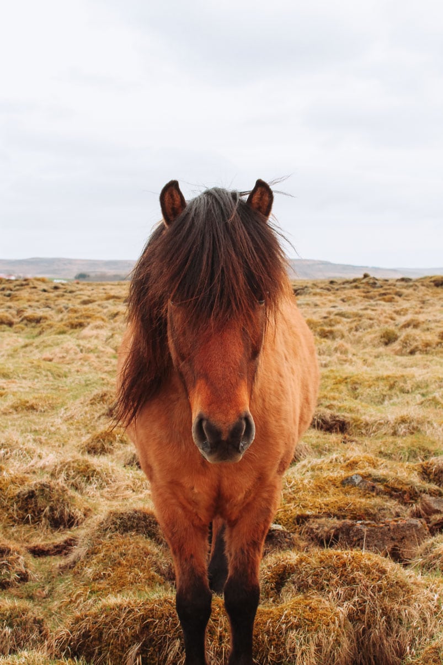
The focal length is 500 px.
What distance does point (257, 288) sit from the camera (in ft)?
7.77

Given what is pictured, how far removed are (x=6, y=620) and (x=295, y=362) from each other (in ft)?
8.55

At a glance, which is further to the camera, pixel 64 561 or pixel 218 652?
pixel 64 561

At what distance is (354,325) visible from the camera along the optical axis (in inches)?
612

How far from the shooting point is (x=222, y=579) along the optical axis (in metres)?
3.69

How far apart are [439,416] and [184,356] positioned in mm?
5666

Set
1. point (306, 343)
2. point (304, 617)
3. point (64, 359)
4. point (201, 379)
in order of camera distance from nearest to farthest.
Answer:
point (201, 379) < point (304, 617) < point (306, 343) < point (64, 359)

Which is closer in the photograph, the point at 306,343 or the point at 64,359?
the point at 306,343

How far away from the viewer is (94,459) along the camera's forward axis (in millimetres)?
5668

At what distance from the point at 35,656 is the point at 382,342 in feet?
39.7

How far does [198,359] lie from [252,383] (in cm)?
38

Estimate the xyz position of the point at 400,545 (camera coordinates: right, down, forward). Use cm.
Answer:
(133, 158, 371)

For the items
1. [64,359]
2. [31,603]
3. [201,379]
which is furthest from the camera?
[64,359]

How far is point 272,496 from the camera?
111 inches

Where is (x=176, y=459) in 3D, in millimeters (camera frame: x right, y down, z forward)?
(-239, 669, 2639)

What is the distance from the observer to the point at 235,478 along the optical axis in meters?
2.64

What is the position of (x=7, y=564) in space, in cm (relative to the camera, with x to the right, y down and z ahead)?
(-159, 173, 373)

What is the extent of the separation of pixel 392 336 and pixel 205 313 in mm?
12282

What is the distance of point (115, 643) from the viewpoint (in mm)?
2789

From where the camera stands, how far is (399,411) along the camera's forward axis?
7148 millimetres

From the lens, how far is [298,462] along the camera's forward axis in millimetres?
5730

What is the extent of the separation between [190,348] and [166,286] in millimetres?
322

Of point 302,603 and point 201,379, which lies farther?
point 302,603
